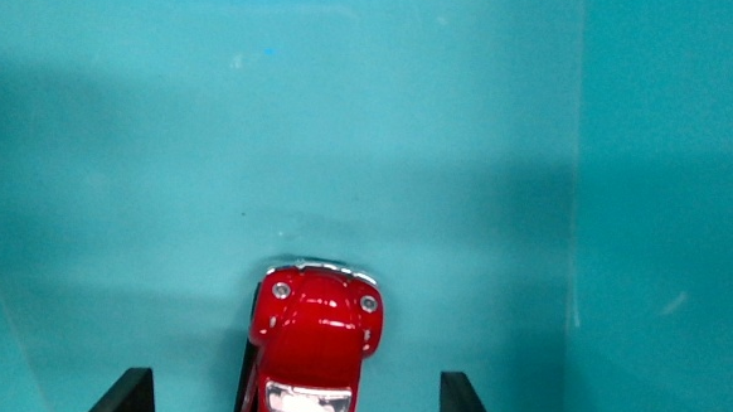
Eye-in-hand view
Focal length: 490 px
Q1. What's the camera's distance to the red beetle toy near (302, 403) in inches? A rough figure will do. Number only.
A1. 6

